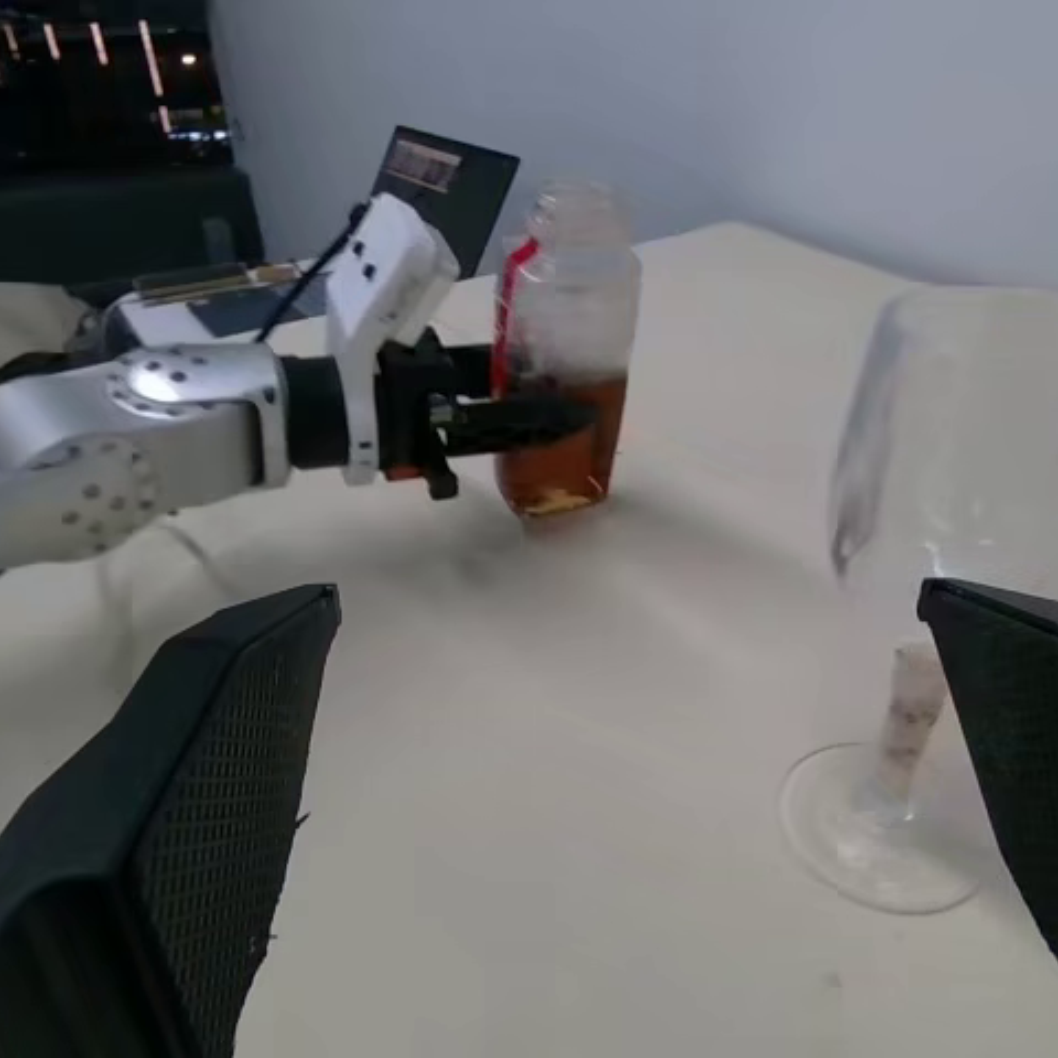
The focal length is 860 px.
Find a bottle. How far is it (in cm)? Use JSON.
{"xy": [567, 292], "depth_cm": 34.4}
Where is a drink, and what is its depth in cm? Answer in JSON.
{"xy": [552, 479], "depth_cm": 40.3}
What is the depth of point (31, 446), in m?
0.283
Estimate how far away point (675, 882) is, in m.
0.269
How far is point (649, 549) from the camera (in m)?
0.415
